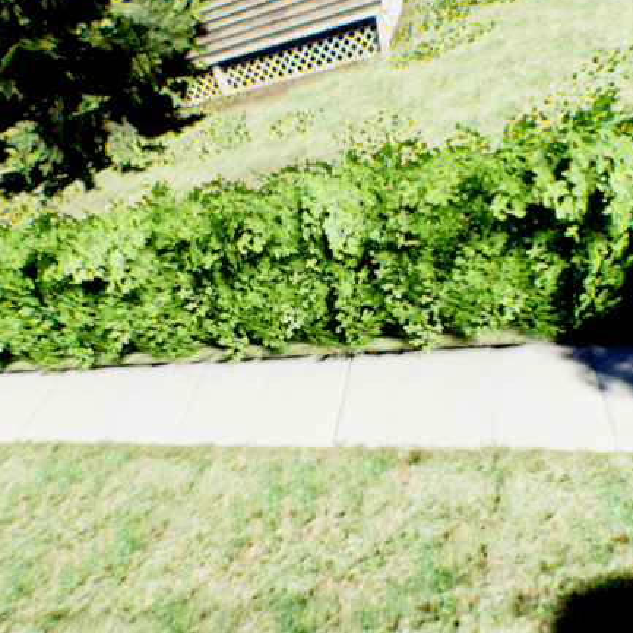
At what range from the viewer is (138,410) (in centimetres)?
529

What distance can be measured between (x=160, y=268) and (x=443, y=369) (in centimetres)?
312

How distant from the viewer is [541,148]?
388 centimetres

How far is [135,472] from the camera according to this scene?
180 inches

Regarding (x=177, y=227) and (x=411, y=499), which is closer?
(x=411, y=499)

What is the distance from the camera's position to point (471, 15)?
46.0ft

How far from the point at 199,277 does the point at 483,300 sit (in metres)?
2.83

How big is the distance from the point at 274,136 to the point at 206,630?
10215 millimetres

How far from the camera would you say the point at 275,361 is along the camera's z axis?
525cm

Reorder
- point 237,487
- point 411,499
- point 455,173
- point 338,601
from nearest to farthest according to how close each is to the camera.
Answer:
point 338,601 → point 411,499 → point 455,173 → point 237,487

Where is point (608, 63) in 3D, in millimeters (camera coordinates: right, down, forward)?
(5307, -4541, 8910)

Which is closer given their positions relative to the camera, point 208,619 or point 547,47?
point 208,619

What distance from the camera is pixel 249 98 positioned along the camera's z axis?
1429cm

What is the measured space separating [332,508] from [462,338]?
2.15 metres

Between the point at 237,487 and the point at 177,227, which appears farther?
the point at 177,227

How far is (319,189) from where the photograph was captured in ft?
13.5

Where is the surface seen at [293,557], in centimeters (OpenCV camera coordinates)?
(-18, 188, 349)

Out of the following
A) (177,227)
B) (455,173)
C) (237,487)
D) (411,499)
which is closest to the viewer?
(411,499)

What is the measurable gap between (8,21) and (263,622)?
1352 cm

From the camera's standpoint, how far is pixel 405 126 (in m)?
9.43

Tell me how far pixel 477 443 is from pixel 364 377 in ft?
4.27

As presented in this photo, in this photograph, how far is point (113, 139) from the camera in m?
12.0

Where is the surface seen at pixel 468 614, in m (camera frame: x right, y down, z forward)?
(0.99, 1.95, 2.89)
